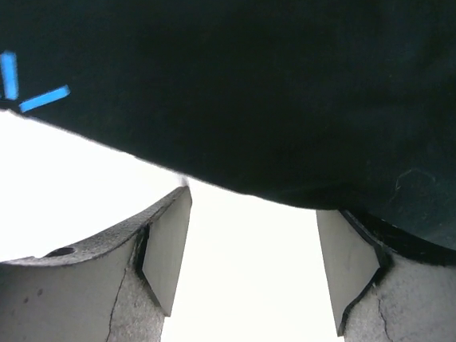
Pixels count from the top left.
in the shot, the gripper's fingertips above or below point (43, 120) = Below.
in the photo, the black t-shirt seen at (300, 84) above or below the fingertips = Above.
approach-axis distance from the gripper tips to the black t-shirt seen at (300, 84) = 0.4 in.
